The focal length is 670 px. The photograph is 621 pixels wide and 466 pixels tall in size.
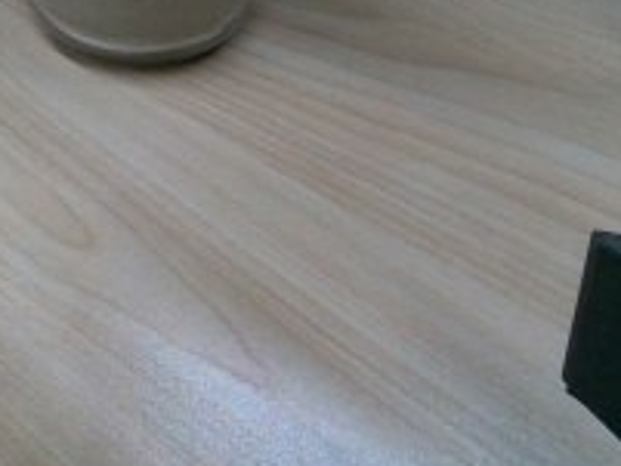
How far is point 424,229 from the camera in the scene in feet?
0.519

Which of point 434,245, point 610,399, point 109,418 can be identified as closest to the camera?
point 610,399

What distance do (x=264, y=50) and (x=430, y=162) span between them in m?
0.057

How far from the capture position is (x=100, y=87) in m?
0.168

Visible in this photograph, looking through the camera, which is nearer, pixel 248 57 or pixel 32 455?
pixel 32 455

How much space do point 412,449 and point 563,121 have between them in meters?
0.108

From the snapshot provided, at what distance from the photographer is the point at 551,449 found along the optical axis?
5.15 inches

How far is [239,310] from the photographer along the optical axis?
0.443 ft

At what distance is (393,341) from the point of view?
0.453 ft

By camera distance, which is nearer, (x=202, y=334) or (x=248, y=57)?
(x=202, y=334)

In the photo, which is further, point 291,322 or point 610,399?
point 291,322

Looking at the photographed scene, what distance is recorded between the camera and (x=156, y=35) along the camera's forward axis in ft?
0.555

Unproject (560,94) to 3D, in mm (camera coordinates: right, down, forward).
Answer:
(68, -39, 201)

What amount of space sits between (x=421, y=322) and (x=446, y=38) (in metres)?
0.103

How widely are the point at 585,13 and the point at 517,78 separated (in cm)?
5.0

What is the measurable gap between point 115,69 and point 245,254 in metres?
0.068

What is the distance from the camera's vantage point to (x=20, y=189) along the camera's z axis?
0.142 meters

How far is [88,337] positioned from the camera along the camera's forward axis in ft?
0.406

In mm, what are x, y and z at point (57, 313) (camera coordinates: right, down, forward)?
(-49, 16, 126)

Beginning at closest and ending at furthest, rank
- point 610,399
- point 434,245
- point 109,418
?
point 610,399 < point 109,418 < point 434,245

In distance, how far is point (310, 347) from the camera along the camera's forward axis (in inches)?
5.24

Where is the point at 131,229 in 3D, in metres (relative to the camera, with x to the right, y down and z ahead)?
(-0.039, -0.001, 0.142)

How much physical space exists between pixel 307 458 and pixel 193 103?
0.307ft
